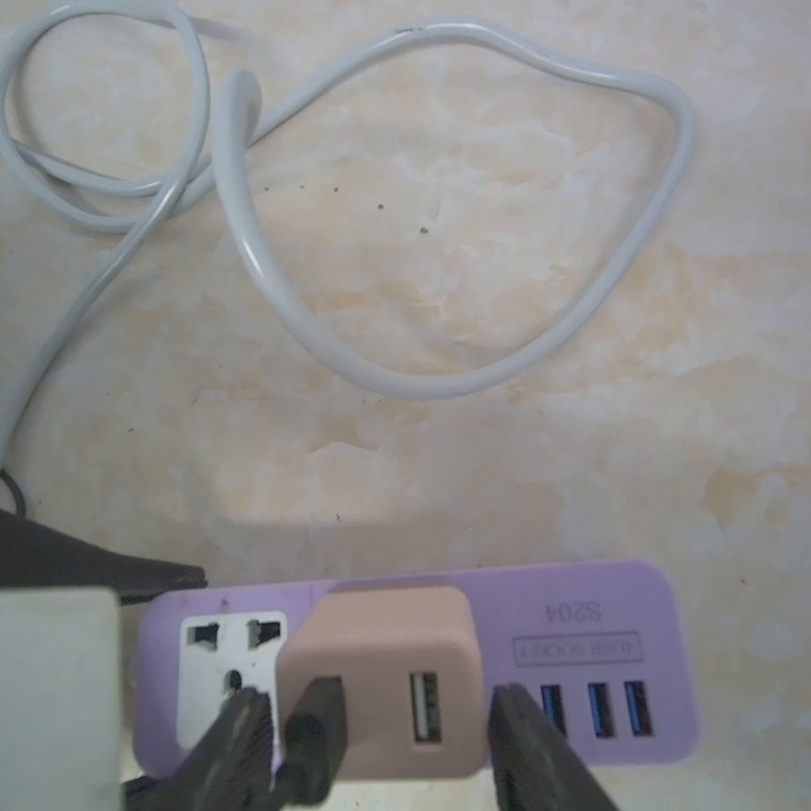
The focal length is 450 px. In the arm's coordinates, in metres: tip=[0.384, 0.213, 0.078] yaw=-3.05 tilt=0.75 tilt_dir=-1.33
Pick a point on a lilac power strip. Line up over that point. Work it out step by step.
Lilac power strip: pixel (616, 632)
Where the gripper would land: (384, 684)
Offset right in the image: about 0.056 m
Offset up in the image: about 0.008 m
Image right, in the arm's axes = (cos(yaw), sin(yaw)) = (cos(-3.05), sin(-3.05)) = (-0.996, -0.091)
Image up, in the arm's axes = (-sin(yaw), cos(yaw)) = (0.091, -0.996)
Move = offset right * image right + offset up * image up = 0.056 * (-0.996, -0.091) + 0.008 * (0.091, -0.996) = (-0.055, -0.013) m
New position = tip + move = (0.384, 0.213) + (-0.055, -0.013) = (0.329, 0.200) m
Length of the move = sqrt((-0.055)^2 + (-0.013)^2) = 0.057 m
Already lined up (within 0.02 m)? 0.057 >= 0.02, so no
